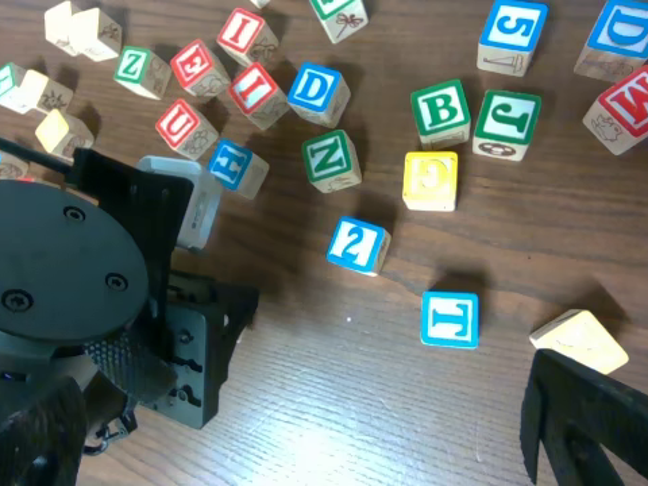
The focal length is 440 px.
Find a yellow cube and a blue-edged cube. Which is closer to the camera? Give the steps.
Yellow cube: at (432, 166), depth ≈ 26.0 cm
Blue-edged cube: at (236, 168), depth ≈ 30.6 cm
Depths: 26.0 < 30.6
Closer to the camera: yellow cube
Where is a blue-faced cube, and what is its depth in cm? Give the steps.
Position in the image: (450, 308)
Endpoints: (423, 319), (478, 319)
Apparent size = 478 − 423 = 55 px
True size ≈ 2.9 cm
Distance from the camera = focal length × true size ÷ apparent size = 440 × 2.9 ÷ 55 = 23.2 cm
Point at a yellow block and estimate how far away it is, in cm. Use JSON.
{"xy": [573, 335], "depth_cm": 22.4}
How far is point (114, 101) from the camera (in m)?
0.396
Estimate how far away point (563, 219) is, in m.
0.259
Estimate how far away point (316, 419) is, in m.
0.294
